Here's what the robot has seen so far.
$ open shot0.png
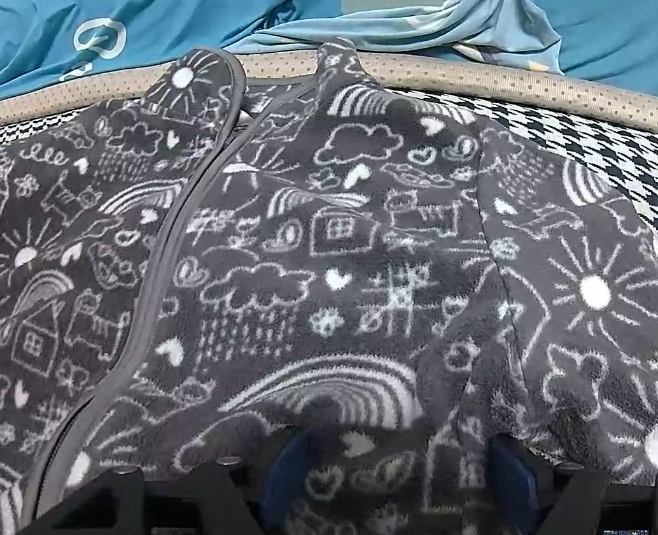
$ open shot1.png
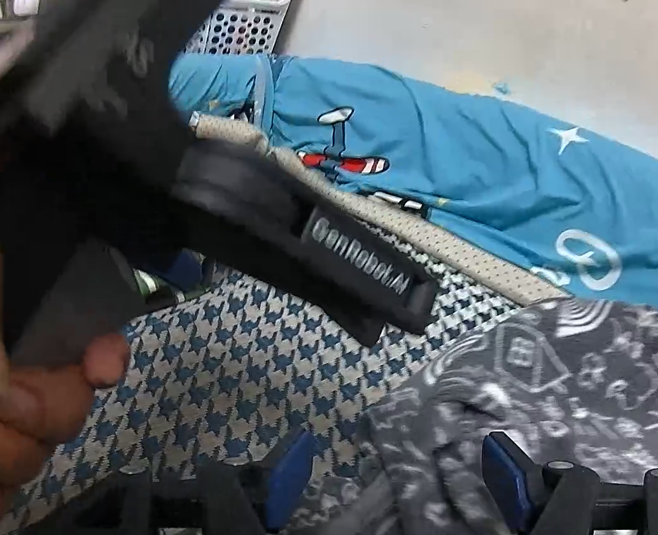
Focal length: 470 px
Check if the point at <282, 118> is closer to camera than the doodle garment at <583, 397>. No.
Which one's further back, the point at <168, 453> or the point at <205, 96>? The point at <205, 96>.
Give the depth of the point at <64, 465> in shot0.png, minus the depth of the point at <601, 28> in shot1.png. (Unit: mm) -306 millimetres.
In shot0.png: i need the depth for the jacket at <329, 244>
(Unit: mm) Around 210 millimetres.
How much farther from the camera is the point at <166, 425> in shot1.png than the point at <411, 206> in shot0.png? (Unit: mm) 41 millimetres.
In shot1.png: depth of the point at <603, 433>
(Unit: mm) Around 192 millimetres.
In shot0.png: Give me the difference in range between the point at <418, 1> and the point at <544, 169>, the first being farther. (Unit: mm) Around 112 millimetres.
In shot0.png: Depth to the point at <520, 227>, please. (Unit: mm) Around 204 millimetres.
